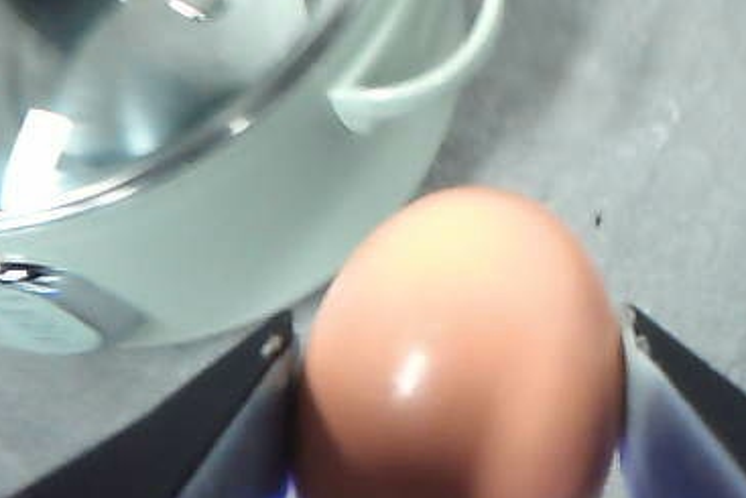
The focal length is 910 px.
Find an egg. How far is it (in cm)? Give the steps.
Location: (462, 389)
Edge pixels: (299, 399), (623, 399)
Size in the image = 623 − 299 = 324 px
Real size ≈ 4.0 cm
Depth = focal length × real size / size in the image = 910 × 4.0 / 324 = 11.2 cm
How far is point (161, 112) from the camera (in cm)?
37.9
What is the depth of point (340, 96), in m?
0.269
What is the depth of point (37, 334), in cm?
30.3
